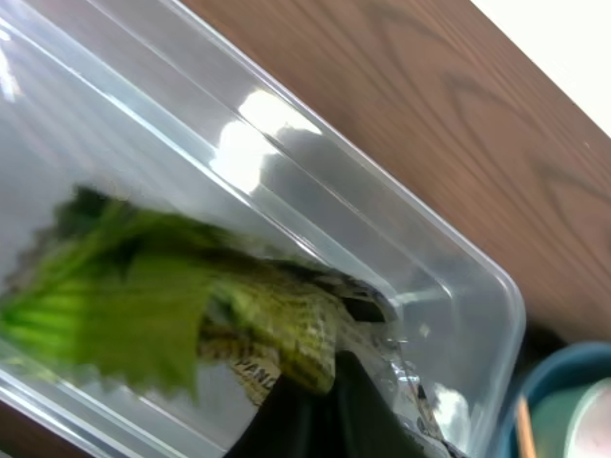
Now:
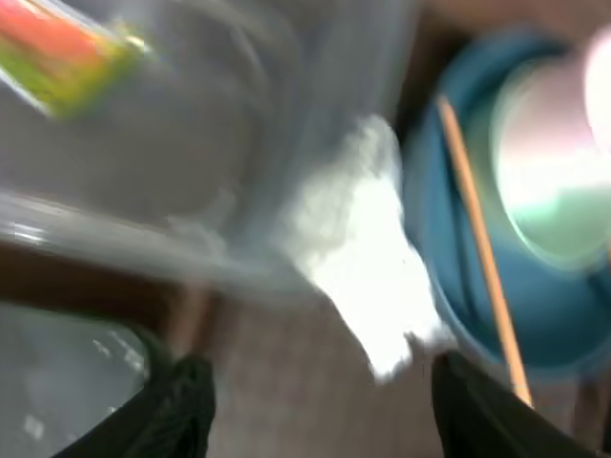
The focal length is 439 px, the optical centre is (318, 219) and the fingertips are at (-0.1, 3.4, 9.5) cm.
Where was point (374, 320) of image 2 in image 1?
out of view
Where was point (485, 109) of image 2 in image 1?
[561, 404]
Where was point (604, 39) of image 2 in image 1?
out of view
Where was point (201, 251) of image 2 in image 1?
out of view
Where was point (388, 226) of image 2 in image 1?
out of view
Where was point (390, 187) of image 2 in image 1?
out of view
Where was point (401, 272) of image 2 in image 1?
out of view
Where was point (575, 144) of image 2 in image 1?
out of view
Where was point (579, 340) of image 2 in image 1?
out of view
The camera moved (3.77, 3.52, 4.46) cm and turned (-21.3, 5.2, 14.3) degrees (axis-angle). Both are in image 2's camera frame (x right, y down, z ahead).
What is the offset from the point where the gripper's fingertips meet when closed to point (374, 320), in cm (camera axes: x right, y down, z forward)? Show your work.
Match in image 1: out of view, so can't triangulate
Depth ≈ 23.9 cm
Right of the camera = (x - centre x) × depth / focal length = (374 - 318) × 23.9 / 439 = 3.0 cm
Down from the camera = (y - centre y) × depth / focal length = (320 - 219) × 23.9 / 439 = 5.5 cm
Offset = (right, down, depth) - fingertips = (3.0, 5.5, 23.9) - (-0.1, 3.4, 9.5) = (3.1, 2.1, 14.4) cm
Between the fingers? no
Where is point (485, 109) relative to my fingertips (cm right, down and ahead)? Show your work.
Match in image 1: (561, 404)
Lens distortion: small
Corrected for the turn = (561, 404) rotated by (21.3, -5.2, -14.3) degrees = (515, 175)
Shift in y = 175 - 109 = 66 px
Pixels from centre = 175 - 219 = -44 px
Depth = (focal length × move down - pixels from centre × move ahead) / shift = (439 × 3.52 - (-44) × 4.46) / 66 = (1545.28 - (-196.24)) / 66 = 1741.52 / 66 = 26.4 cm
Right of the camera = (x - centre x) × depth / focal length = (485 - 318) × 26.4 / 439 = 10.0 cm
Down from the camera = (y - centre y) × depth / focal length = (109 - 219) × 26.4 / 439 = -6.6 cm
Offset = (right, down, depth) - fingertips = (10.0, -6.6, 26.4) - (-0.1, 3.4, 9.5) = (10.1, -10.0, 16.9) cm
Between the fingers? no
